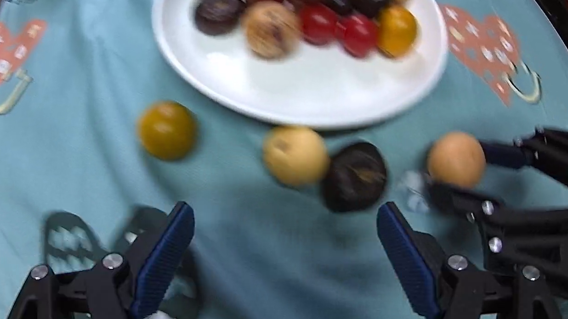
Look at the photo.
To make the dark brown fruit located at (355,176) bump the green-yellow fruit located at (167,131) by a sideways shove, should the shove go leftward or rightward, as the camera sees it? leftward
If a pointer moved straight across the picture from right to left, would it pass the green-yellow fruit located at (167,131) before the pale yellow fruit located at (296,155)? no
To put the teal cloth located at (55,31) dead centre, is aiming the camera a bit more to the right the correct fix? no
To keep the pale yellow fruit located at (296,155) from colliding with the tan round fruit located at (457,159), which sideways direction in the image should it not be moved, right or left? right
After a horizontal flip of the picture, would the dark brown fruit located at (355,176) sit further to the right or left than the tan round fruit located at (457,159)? right
